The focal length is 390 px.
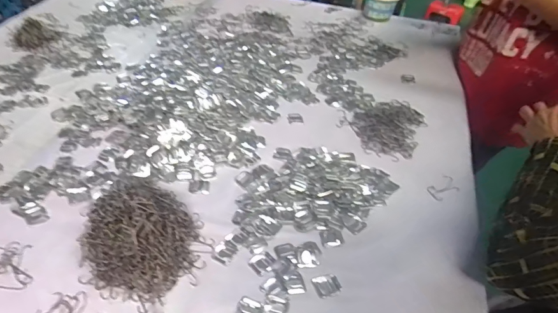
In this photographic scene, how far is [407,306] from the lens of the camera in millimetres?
543

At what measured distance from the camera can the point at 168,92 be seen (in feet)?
2.564

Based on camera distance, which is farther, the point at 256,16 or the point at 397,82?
the point at 256,16

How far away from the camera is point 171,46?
1.012 metres

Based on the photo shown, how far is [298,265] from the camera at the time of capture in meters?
0.572

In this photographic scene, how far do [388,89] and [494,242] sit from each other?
0.504m

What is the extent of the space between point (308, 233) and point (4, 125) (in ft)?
2.079

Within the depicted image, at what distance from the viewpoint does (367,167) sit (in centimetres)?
73.0

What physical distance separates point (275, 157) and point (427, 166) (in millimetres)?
286

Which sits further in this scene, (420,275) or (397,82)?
(397,82)

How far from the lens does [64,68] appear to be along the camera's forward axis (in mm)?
894

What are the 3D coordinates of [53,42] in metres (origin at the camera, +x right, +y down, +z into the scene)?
(-0.589, -0.298, 0.968)

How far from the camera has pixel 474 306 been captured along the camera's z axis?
556mm

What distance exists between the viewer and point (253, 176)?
0.695 meters

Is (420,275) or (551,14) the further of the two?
(551,14)

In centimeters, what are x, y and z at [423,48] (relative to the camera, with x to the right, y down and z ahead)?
(38.7, -29.2, 112.8)

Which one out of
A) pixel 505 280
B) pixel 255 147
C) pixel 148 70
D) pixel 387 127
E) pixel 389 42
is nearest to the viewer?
pixel 505 280

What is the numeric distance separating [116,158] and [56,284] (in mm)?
260

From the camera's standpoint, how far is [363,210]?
65.3cm

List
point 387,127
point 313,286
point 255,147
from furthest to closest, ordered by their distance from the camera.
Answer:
point 387,127, point 255,147, point 313,286

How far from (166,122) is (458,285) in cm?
55.8

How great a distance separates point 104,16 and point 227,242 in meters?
0.859

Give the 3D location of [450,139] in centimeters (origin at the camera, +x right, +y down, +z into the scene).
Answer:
(33.9, -3.3, 82.5)
